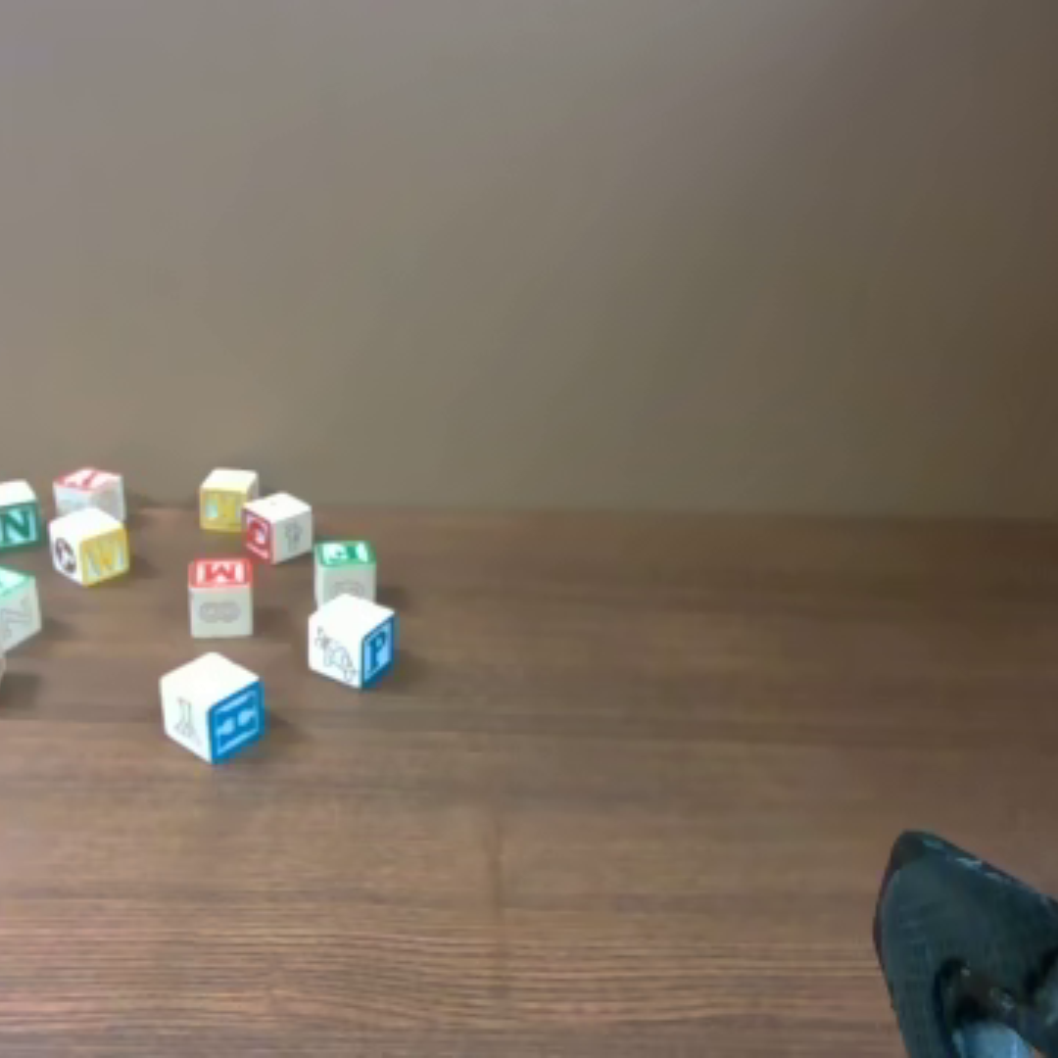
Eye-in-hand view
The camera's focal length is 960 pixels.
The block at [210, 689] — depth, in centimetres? Approximately 39.4cm
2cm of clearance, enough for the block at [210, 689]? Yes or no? No
